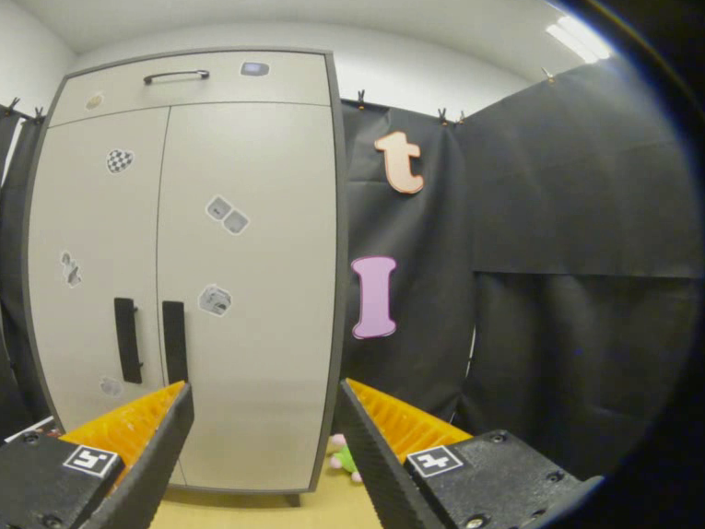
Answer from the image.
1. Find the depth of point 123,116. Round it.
Maybe 0.31 m.
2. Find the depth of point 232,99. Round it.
Maybe 0.37 m.
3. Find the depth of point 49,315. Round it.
Maybe 0.27 m.
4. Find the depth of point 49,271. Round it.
Maybe 0.27 m.
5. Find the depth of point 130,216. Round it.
Maybe 0.32 m.
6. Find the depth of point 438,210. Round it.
Maybe 1.07 m.
